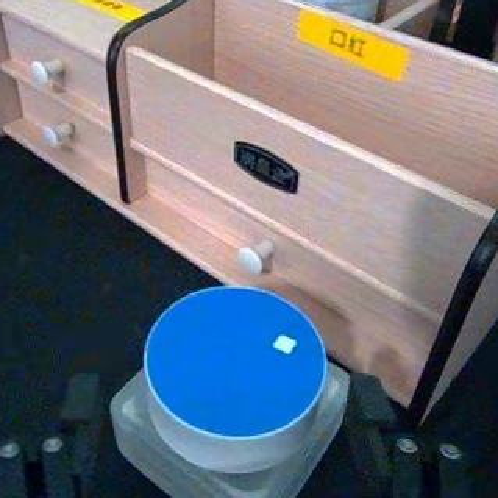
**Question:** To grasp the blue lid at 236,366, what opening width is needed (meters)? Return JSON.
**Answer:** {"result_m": 0.05}

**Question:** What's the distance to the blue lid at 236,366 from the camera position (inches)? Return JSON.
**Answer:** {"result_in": 7}

